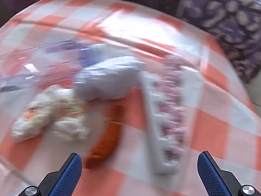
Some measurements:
The pale crumpled wad at pixel (x=109, y=78) — how wide is it in reality? Use cm.
5.0 cm
Length of the pale crumpled wad at pixel (x=109, y=78) (longest side)? Use cm.
8.0 cm
Find the distance between the orange scrap at pixel (x=106, y=141) and the camera. Use cm.
18.2 cm
Work out how far the pale crumpled wad at pixel (x=109, y=78) is from the camera's viewpoint. Use cm.
19.4 cm
